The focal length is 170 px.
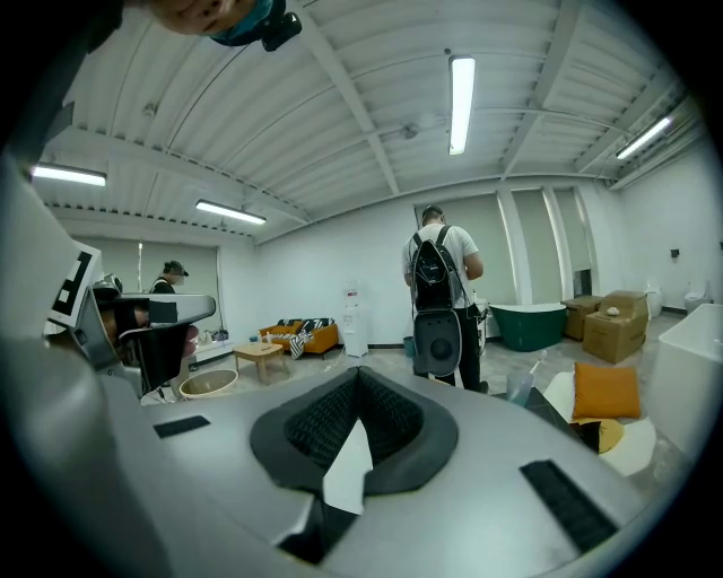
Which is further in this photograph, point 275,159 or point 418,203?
point 418,203

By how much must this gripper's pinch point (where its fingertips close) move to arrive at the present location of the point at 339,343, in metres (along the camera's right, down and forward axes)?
(-0.423, 1.106, 3.154)

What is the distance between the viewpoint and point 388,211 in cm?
292.7

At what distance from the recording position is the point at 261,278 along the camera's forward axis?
4.05 m

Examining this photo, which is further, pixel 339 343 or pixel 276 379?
pixel 339 343

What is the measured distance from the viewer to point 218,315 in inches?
123.34

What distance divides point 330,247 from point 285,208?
3.744 feet

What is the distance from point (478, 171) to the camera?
212.3 centimetres

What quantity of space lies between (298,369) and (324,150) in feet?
10.07

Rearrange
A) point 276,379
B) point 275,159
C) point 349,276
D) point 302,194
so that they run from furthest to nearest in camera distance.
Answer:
point 349,276
point 302,194
point 276,379
point 275,159

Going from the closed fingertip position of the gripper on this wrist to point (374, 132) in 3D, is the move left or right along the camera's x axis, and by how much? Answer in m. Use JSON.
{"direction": "right", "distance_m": 0.143}

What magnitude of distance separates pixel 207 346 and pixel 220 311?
0.85 metres

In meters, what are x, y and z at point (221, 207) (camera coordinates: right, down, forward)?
(-1.914, -1.081, 1.831)

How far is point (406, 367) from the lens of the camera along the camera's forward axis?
6.995 ft

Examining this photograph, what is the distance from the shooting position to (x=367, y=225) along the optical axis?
10.069 ft

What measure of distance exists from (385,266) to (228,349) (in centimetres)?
375.2

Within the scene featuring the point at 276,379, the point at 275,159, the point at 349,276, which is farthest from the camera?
the point at 349,276

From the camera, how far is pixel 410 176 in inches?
95.29

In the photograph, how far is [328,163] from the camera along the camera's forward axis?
6.429 ft

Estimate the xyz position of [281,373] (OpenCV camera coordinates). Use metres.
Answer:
(-1.202, 1.331, 2.279)

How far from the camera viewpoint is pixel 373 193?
2.80 m

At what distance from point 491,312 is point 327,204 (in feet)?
11.06

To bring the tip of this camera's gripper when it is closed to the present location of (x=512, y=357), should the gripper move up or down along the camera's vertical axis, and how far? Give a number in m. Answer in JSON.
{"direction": "down", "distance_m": 0.869}

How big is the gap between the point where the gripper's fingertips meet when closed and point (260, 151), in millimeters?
2404

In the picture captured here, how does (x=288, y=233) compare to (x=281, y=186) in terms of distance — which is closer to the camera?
(x=281, y=186)

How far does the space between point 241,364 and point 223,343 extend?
0.80 meters

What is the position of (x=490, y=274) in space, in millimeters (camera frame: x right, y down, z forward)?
(2152, -177, 2421)
